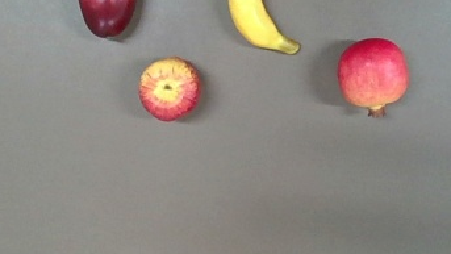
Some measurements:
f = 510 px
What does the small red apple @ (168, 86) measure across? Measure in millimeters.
70
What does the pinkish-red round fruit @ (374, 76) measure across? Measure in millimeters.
77
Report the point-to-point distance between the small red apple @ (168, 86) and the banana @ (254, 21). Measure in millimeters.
121
